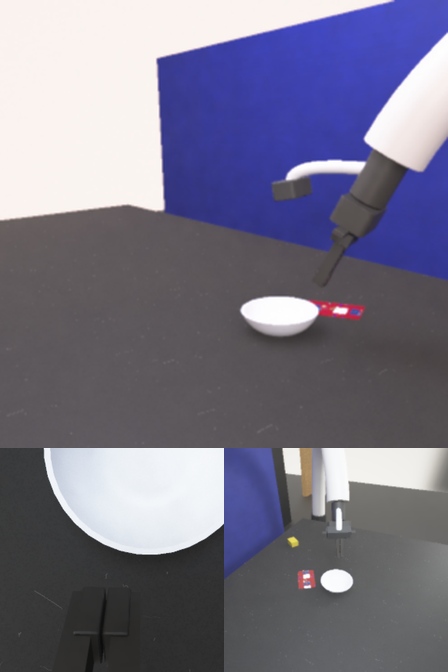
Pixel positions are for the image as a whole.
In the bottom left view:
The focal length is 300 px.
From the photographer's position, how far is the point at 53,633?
0.637 feet

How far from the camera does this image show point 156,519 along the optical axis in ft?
0.53

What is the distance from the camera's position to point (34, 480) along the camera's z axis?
17.5cm

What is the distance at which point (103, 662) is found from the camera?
0.638 ft

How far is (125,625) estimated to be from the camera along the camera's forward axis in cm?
8.7

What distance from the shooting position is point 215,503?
5.84 inches

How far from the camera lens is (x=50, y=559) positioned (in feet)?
0.60

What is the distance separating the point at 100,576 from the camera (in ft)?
0.60
